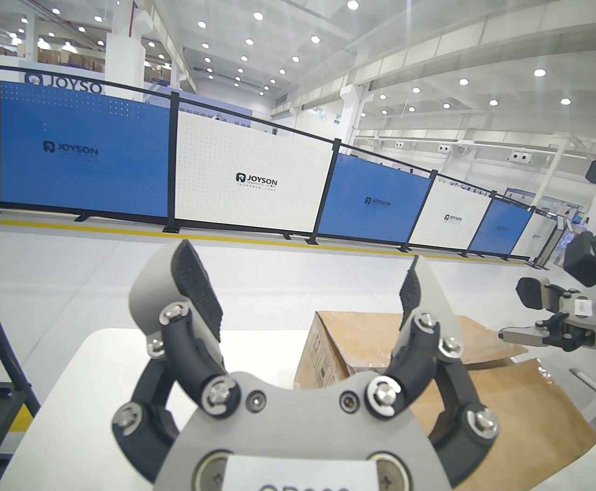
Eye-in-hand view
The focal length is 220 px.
Input: Estimate the camera's range to the surface at (385, 263). Measure in m. Use a full sentence.
Output: The surface at (385, 263) lies at roughly 2.6 m from the camera.
Input: Determine the distance from the surface at (244, 82) to the surface at (385, 263). Measure in m. Use a full sentence.
Output: The estimated distance from the surface at (385, 263) to the surface at (244, 82) is 10.4 m.
Input: Range to the surface at (454, 106)? Measure in m. Use a full sentence.
Output: Relative to the camera, the surface at (454, 106) sits at a depth of 8.1 m.
Input: How much distance separates the camera from the surface at (363, 292)? Measure in m. Use a full sentence.
Output: The surface at (363, 292) appears at a camera distance of 1.9 m.
